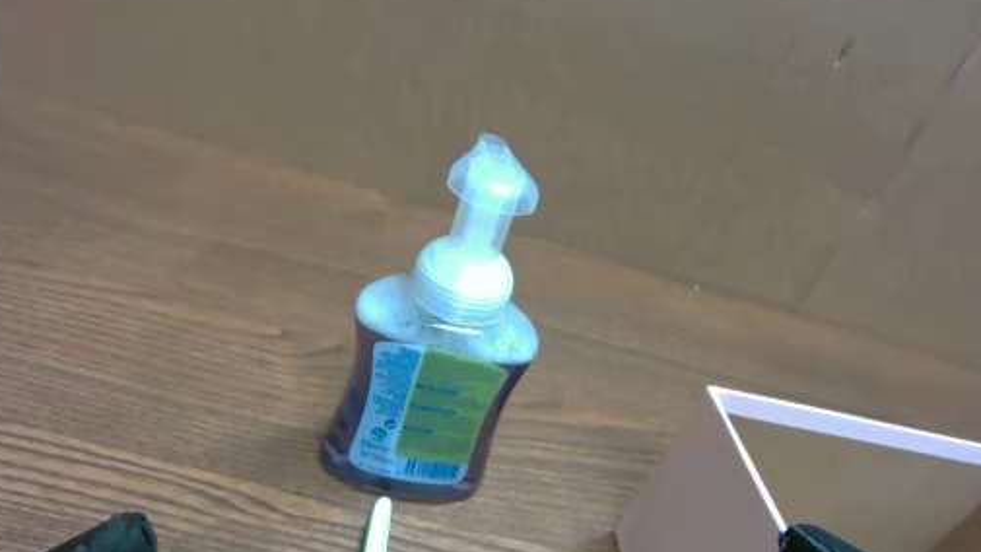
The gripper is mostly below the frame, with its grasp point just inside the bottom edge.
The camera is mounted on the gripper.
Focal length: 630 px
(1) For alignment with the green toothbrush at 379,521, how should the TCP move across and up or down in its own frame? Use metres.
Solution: 0.041 metres to the left / 0.133 metres down.
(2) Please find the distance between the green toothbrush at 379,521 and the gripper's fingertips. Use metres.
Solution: 0.201 metres.
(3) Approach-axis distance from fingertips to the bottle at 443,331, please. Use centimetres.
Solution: 15.8 centimetres.
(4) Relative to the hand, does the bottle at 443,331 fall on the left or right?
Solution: Left.
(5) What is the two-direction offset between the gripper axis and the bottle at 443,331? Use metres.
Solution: 0.011 metres to the left / 0.044 metres down.
